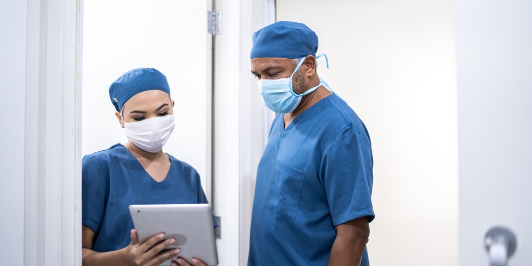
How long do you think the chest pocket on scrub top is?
0.16 m

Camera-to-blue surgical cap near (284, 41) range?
1.83 m

